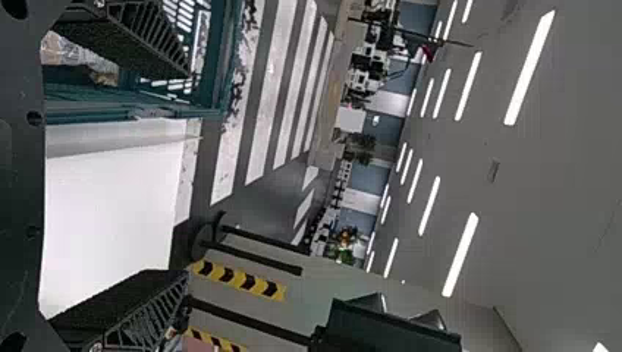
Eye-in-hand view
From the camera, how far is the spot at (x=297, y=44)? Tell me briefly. The spot at (x=297, y=44) is at a depth of 3869 millimetres.
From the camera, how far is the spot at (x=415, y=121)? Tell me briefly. The spot at (x=415, y=121) is at a depth of 11489 millimetres.
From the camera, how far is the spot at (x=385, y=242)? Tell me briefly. The spot at (x=385, y=242) is at a depth of 10371 millimetres.
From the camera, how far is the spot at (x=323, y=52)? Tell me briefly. The spot at (x=323, y=52) is at a depth of 5499 millimetres.
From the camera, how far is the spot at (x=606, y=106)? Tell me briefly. The spot at (x=606, y=106) is at a depth of 2280 millimetres.
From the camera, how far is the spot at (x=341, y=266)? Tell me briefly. The spot at (x=341, y=266) is at a depth of 3190 millimetres.
